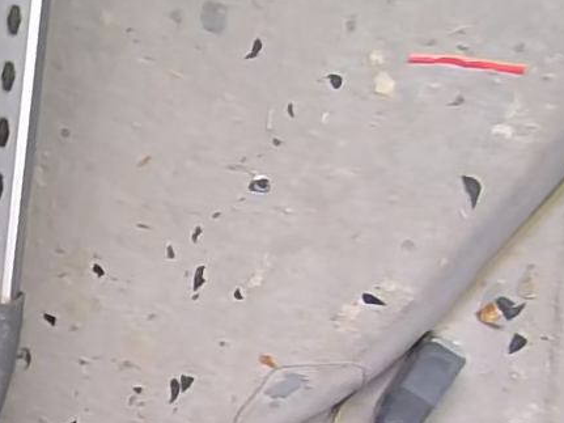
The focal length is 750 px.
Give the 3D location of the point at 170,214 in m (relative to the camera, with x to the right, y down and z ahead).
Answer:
(-0.147, 0.003, 0.987)

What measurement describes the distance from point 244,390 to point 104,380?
188 millimetres

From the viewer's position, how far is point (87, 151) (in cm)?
99.1

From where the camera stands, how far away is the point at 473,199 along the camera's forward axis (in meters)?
0.965

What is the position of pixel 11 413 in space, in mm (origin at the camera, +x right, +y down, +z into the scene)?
(-371, 276, 1017)

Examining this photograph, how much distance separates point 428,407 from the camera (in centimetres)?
96.1

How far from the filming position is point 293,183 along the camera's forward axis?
0.984m

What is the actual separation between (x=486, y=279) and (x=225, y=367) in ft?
1.184

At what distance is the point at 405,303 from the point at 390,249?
72 millimetres

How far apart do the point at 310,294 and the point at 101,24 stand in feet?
1.472

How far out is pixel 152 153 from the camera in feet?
3.234

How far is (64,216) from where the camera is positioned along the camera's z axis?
3.272 feet

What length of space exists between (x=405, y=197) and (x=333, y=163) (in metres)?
0.104

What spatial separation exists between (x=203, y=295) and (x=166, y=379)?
0.124 m

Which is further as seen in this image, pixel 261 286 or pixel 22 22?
pixel 261 286

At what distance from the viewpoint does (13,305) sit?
71.3 centimetres

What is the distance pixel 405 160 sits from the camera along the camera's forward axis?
38.53 inches

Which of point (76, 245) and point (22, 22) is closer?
point (22, 22)

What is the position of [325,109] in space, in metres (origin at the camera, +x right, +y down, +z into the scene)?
(0.056, -0.132, 0.969)

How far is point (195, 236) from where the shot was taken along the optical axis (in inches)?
38.67

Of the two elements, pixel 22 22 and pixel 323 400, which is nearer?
pixel 22 22
